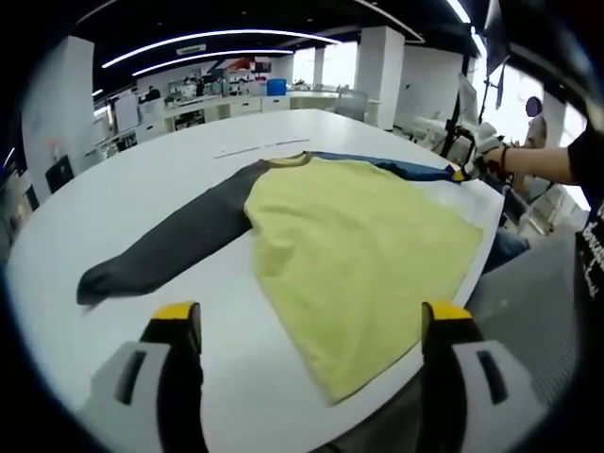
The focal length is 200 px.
[request] depth of point 226,100
[reply] 2.041 m.
[request] depth of point 208,356
[reply] 0.133 m.
[request] depth of point 404,247
[reply] 0.252 m.
[request] depth of point 289,270
[reply] 0.217 m.
